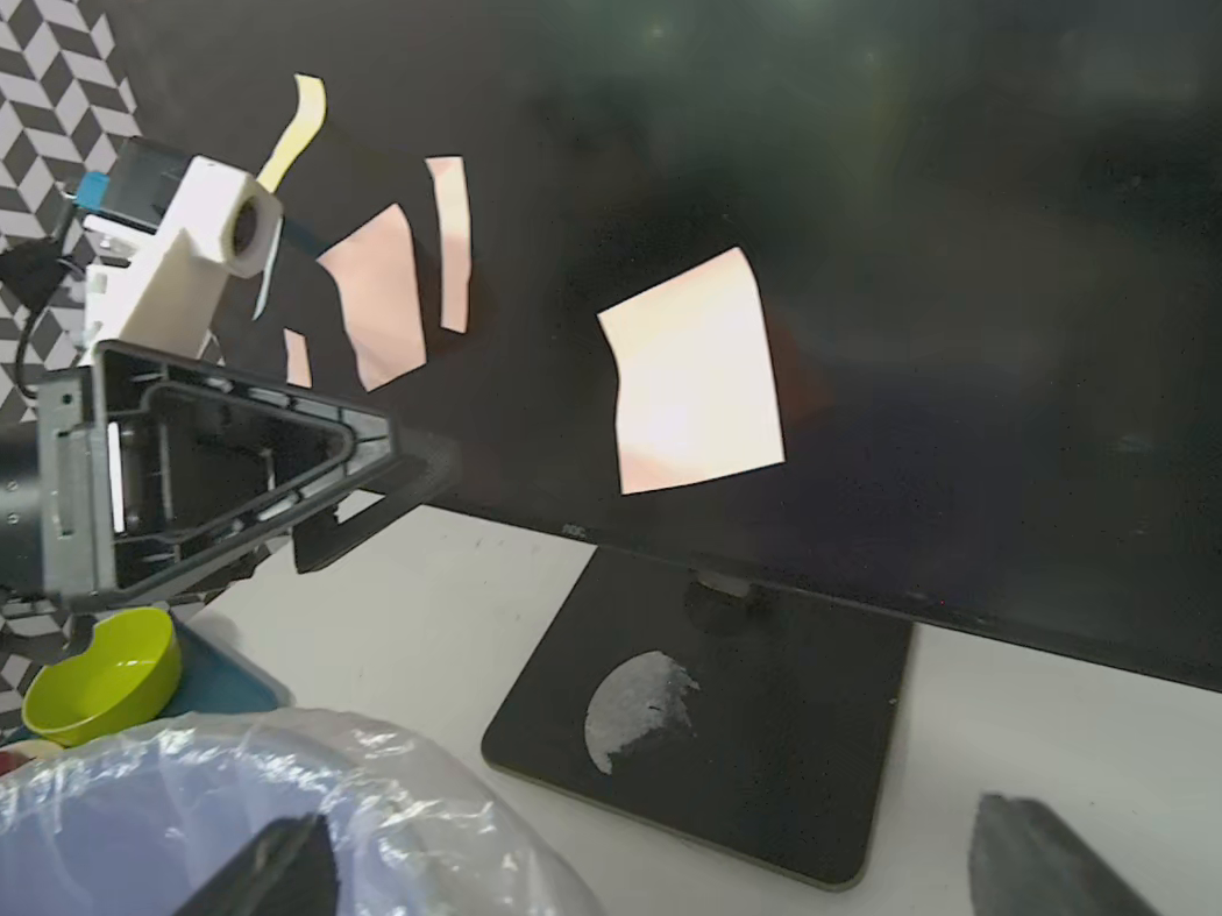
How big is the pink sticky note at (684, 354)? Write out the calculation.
Actual size ~ 8.1 cm
Endpoints: (672, 279), (705, 479)
Apparent size = sqrt((705 - 672)**2 + (479 - 279)**2) = 203 px
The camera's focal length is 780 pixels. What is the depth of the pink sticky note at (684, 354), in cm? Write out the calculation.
Depth = focal length * actual size / apparent size = 780 * 8.1 / 203 = 31.1 cm
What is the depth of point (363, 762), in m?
0.218
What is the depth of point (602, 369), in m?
0.340
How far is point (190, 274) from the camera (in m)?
0.265
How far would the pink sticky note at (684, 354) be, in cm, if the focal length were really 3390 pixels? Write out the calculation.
Depth = focal length * actual size / apparent size = 3390 * 8.1 / 203 = 135.3 cm
